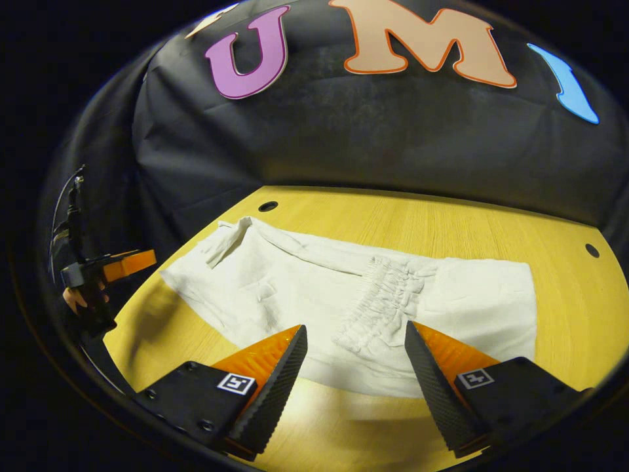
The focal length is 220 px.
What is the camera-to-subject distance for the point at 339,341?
189mm

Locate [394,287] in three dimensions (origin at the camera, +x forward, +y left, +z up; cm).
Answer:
(21.5, -8.8, -6.6)

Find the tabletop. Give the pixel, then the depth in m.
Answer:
(456, 223), 0.370 m

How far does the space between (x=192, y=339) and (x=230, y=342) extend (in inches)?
3.09

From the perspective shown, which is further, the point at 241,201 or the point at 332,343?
the point at 241,201

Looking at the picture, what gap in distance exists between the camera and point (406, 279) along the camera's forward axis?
22.6 centimetres

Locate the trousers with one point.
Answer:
(259, 282)

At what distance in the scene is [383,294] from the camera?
207 millimetres

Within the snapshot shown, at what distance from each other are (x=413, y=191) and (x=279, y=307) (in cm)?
43.5

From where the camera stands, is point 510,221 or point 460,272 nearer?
point 460,272

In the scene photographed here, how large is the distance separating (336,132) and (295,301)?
0.403 meters

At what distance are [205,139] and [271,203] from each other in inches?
13.25

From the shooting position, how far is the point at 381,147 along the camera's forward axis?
1.351 ft

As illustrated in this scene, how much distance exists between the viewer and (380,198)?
511mm

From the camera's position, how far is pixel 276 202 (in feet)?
1.980

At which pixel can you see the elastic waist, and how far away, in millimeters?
(384,295), 205 millimeters

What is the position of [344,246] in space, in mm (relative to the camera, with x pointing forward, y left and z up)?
(318, -46, -19)

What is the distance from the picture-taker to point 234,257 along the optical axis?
14.60 inches

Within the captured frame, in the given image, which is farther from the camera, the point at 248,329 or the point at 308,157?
the point at 308,157

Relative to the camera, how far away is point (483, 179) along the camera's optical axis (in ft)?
1.134
